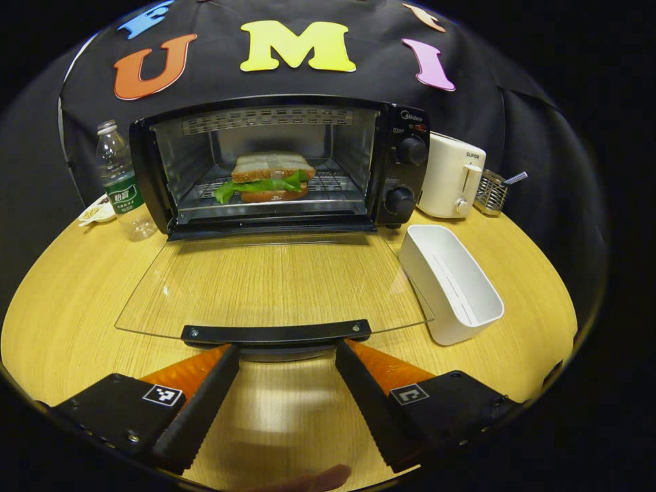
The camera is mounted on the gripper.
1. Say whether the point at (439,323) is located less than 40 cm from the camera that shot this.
yes
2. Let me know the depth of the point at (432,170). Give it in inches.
12 in
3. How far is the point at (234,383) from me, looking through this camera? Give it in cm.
13 cm
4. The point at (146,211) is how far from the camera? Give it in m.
0.25 m
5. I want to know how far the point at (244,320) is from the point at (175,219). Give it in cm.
19 cm
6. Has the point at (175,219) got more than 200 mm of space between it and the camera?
yes
